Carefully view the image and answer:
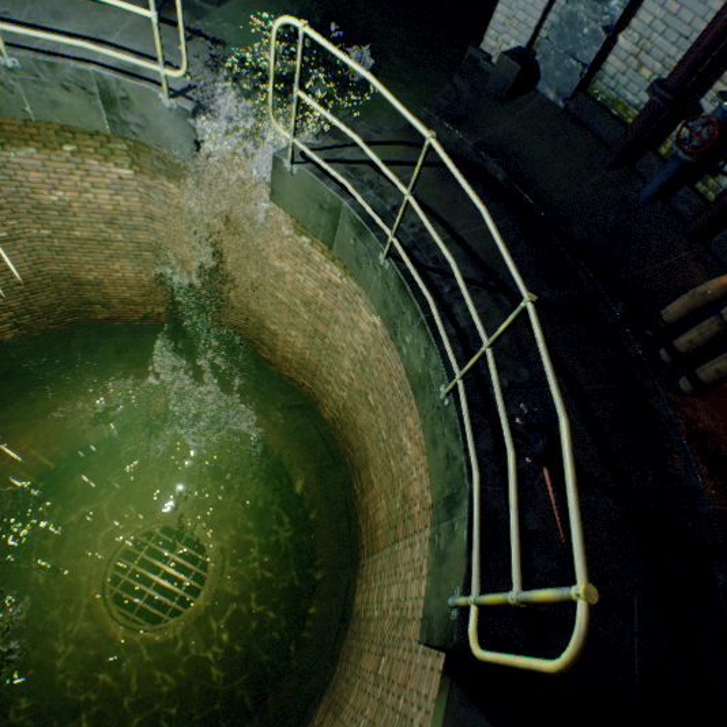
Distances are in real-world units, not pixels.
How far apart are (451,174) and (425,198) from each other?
0.60 meters

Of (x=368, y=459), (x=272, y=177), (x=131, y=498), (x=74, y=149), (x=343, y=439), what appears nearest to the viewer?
(x=272, y=177)

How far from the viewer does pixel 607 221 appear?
476 cm

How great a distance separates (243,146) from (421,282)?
2.95 meters

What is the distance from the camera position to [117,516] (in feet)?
40.9

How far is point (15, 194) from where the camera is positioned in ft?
19.0

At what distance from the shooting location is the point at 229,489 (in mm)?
13199

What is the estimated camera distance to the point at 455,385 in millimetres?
3286

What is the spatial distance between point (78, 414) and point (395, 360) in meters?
9.29

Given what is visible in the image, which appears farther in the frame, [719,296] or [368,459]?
[368,459]

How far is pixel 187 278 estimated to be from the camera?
24.2 feet

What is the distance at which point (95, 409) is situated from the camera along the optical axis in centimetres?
1106

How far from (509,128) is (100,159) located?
515 cm

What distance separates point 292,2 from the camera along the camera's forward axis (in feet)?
19.9

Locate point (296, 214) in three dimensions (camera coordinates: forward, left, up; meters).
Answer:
(4.82, 0.74, 1.67)

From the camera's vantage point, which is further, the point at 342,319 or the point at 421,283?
the point at 342,319

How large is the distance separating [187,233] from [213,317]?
2.07 m

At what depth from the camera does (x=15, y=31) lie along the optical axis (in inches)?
156

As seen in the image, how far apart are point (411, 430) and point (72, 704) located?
11.1 m

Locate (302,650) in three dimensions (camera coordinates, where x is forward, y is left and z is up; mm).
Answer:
(10462, 1381, -6615)

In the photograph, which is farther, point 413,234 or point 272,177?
point 272,177

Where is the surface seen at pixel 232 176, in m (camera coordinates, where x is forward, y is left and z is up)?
(5.37, 1.62, 2.33)

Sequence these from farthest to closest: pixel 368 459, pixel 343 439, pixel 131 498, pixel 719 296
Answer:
pixel 131 498, pixel 343 439, pixel 368 459, pixel 719 296
